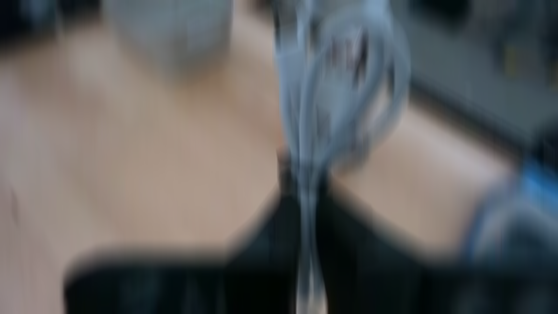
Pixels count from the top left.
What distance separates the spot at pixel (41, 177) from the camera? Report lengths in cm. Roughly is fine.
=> Depth: 31 cm.
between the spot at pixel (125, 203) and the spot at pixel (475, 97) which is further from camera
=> The spot at pixel (475, 97) sits farther back.
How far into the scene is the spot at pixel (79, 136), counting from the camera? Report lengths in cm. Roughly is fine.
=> Around 35 cm.
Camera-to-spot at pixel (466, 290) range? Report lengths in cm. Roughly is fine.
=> Estimated at 4 cm.
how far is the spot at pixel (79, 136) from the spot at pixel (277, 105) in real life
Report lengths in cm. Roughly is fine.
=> Best guess: 26 cm.
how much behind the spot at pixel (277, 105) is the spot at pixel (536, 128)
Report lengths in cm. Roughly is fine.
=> 120 cm.
